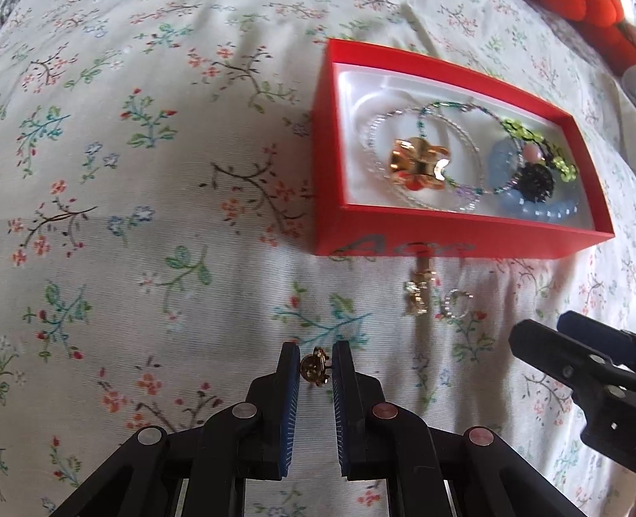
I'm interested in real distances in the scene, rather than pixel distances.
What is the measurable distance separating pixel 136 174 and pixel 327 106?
0.100m

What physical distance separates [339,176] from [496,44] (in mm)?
369

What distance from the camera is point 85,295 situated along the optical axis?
4.38 inches

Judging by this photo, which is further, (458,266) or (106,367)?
(458,266)

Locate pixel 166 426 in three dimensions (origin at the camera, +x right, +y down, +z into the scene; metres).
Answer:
(-0.067, 0.074, 0.108)

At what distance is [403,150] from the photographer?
11.6 cm

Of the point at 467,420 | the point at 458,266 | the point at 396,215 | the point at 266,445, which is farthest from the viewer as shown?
the point at 458,266

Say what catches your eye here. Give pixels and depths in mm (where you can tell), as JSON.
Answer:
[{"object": "silver ring", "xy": [457, 305]}, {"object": "gold charm earring", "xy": [419, 292], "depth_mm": 150}, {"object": "red box", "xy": [457, 235], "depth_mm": 123}, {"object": "small gold earring", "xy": [313, 366], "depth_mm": 122}, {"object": "gold ring", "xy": [419, 163]}, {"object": "red cushion", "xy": [595, 18]}]

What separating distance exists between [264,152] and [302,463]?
15.2cm

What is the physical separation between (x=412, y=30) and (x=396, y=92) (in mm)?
153

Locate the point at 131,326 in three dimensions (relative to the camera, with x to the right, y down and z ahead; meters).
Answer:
(-0.083, 0.030, 0.115)

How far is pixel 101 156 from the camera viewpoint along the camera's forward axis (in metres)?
0.129

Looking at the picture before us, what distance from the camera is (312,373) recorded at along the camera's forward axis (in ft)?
0.398

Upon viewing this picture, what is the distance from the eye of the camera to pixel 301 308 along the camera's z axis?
5.42 inches

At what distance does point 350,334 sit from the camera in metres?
0.138

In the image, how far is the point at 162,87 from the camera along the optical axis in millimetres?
148

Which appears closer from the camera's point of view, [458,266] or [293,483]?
[293,483]

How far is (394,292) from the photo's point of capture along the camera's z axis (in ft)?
0.487
